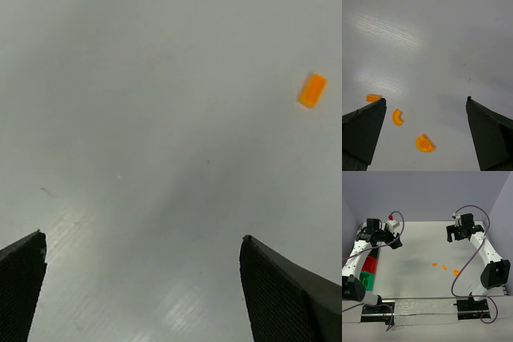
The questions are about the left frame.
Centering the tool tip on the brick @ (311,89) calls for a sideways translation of one hundred sixty-five millimetres right.
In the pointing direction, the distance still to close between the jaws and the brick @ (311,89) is two hundred fifty-four millimetres.
